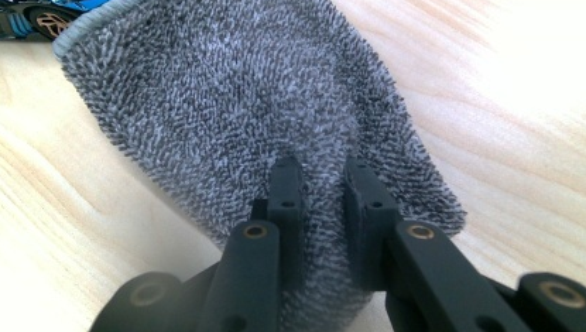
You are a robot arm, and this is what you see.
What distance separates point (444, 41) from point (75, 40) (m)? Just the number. 0.156
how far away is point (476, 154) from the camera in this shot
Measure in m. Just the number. 0.134
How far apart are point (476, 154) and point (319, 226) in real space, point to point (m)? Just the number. 0.087
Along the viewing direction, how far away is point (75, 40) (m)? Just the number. 0.098
